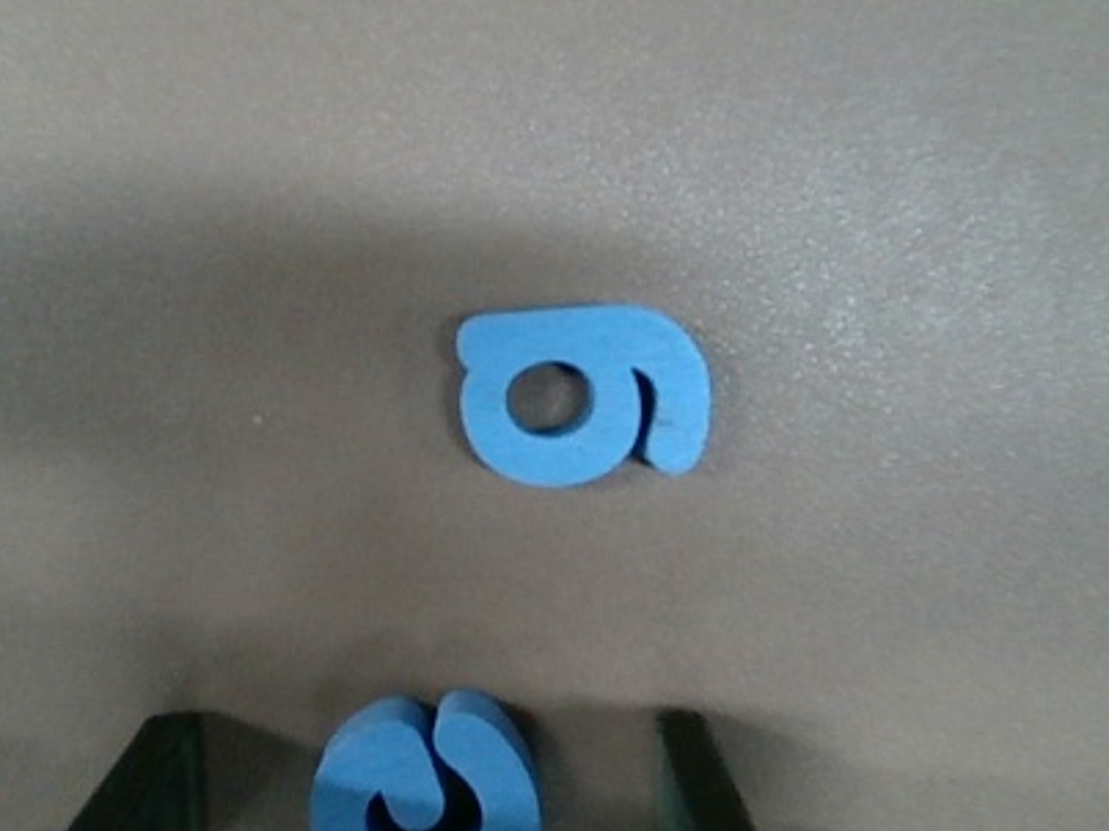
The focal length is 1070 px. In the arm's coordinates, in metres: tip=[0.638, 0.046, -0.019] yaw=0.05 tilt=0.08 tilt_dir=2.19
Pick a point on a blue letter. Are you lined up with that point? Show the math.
Blue letter: pixel (425, 810)
Spot straight below the gripper: (425, 752)
Error right in the picture ~ 0.002 m
Error up in the picture ~ 0.000 m
Picture right, in the arm's axes = (cos(yaw), sin(yaw)) = (cos(0.05), sin(0.05)) = (0.999, 0.050)
Picture up, in the arm's axes = (-sin(yaw), cos(yaw)) = (-0.050, 0.999)
Move = error right * picture right + error up * picture up = 0.002 * (0.999, 0.050) + 0.000 * (-0.050, 0.999) = (0.002, 0.000) m
Goal = tip + move = (0.638, 0.046) + (0.002, 0.000) = (0.640, 0.046) m
Length of the move = sqrt(0.002**2 + 0.000**2) = 0.002 m
Lined up (within 0.02 m)? 0.002 < 0.02, so yes
